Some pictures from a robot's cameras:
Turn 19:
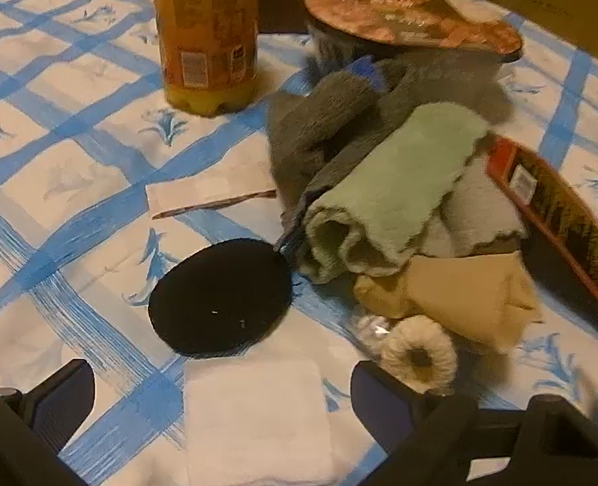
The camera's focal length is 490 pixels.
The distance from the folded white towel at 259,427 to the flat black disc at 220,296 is 3.2in.
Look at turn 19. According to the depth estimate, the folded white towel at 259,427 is 9.3in from the camera.
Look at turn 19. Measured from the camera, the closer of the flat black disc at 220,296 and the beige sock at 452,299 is the beige sock.
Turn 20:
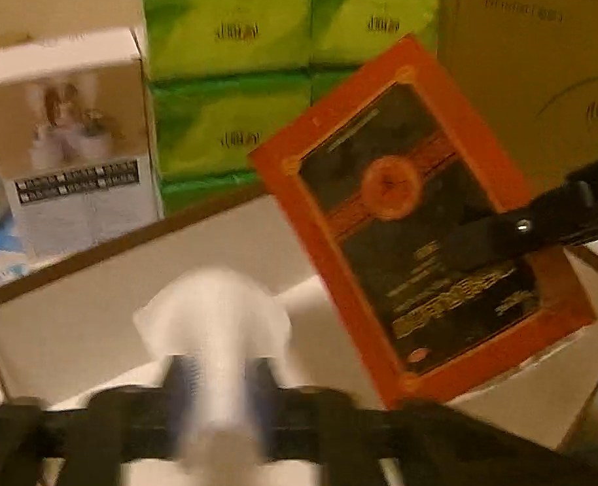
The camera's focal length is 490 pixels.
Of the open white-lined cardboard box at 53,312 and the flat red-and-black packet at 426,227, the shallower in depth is the flat red-and-black packet.
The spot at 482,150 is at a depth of 8.2in.
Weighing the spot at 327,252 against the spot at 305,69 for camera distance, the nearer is the spot at 327,252.
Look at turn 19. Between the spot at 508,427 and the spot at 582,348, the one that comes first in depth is the spot at 508,427.
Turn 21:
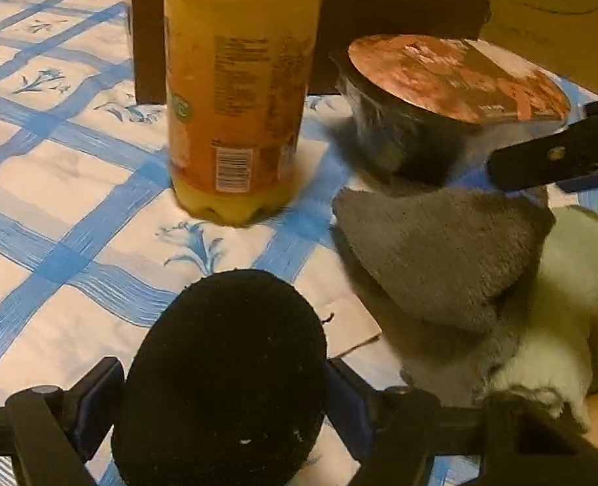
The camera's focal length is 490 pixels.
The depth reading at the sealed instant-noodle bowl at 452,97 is 12.1in.
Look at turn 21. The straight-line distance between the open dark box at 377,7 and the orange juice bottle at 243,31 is 8.5in.
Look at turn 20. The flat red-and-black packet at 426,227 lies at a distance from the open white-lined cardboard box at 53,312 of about 8.2in.
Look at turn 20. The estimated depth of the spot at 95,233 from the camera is 16.7in.
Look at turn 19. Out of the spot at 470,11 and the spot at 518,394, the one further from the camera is the spot at 470,11.
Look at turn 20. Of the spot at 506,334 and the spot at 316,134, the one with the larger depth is the spot at 316,134.
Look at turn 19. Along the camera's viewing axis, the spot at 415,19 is 15.1in out.
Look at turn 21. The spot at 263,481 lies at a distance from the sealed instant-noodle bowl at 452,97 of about 10.8in.
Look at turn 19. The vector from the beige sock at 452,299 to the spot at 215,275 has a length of 5.4in.
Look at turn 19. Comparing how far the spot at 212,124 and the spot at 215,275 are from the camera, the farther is the spot at 212,124.
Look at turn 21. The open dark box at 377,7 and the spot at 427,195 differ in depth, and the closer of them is the spot at 427,195.
